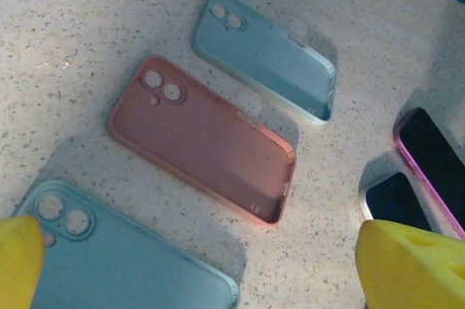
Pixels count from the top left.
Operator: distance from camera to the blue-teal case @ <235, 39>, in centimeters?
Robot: Roughly 35 cm.
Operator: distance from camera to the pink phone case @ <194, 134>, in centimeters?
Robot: Roughly 29 cm.
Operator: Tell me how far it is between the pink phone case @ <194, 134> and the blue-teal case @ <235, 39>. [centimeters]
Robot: Roughly 10 cm.
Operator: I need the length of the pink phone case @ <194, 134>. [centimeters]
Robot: Roughly 15 cm.
